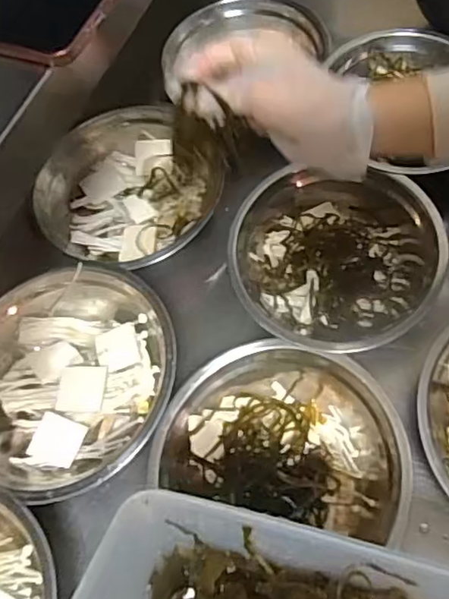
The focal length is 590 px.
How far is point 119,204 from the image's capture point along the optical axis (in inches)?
24.58

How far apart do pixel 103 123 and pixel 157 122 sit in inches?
2.21

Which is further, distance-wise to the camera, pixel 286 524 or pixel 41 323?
pixel 41 323

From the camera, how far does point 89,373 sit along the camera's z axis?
21.63 inches

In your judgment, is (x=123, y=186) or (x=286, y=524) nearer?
(x=286, y=524)

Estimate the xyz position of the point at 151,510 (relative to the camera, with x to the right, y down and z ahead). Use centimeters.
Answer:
(-3.7, 11.0, 34.5)

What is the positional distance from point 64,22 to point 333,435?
0.398 meters

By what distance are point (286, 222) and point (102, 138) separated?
0.216 meters

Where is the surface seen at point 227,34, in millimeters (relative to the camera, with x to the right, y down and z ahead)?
(3, -319, 672)

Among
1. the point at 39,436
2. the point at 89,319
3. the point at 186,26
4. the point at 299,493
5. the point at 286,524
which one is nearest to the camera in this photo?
the point at 286,524

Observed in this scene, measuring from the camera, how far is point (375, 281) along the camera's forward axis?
21.24 inches

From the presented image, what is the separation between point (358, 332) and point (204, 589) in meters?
0.246

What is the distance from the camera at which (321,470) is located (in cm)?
48.9

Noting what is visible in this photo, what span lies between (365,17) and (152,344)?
0.570m

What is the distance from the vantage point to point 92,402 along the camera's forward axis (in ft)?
1.771

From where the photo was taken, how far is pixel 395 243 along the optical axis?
57.0 centimetres

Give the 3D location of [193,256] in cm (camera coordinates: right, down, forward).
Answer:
(-2.9, -4.5, 59.0)

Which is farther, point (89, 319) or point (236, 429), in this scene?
point (89, 319)

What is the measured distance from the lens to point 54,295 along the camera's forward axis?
579mm

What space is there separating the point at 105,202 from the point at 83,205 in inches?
0.92

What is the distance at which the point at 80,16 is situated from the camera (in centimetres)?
44.4

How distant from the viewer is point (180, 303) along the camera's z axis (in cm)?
58.0

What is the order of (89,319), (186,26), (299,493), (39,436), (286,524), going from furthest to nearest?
(186,26), (89,319), (39,436), (299,493), (286,524)
